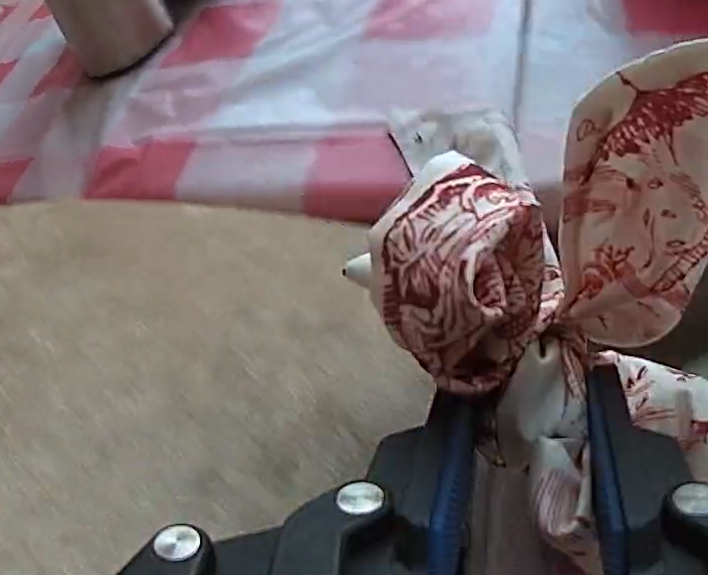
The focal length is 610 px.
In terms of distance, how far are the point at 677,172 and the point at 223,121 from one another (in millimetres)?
191

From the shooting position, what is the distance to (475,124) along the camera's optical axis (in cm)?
20.0

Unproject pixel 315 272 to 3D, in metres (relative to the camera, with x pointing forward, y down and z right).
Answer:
(0.173, -0.004, -0.011)

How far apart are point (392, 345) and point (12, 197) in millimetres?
219

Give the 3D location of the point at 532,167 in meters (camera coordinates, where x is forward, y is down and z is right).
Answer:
(0.184, -0.038, 0.056)

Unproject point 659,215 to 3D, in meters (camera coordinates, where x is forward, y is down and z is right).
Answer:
(0.100, -0.013, 0.055)

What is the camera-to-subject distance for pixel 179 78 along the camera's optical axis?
275 mm

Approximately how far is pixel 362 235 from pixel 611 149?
0.315 feet

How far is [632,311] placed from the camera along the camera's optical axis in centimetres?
10.5

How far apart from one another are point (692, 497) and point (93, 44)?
0.319 m

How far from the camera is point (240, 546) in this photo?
85 mm

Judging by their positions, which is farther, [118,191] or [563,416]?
[118,191]

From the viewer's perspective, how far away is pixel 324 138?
219 mm

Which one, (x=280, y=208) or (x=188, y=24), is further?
(x=188, y=24)

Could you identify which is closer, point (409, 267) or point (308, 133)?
point (409, 267)

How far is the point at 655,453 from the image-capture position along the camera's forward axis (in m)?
0.087

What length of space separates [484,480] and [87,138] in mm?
233

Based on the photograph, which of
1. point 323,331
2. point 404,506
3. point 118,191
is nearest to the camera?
point 404,506

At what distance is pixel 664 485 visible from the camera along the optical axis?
80 mm

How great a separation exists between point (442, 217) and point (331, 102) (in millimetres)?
147

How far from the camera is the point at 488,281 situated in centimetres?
9.5

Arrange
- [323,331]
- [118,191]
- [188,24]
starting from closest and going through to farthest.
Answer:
1. [323,331]
2. [118,191]
3. [188,24]

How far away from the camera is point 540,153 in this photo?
0.186 metres
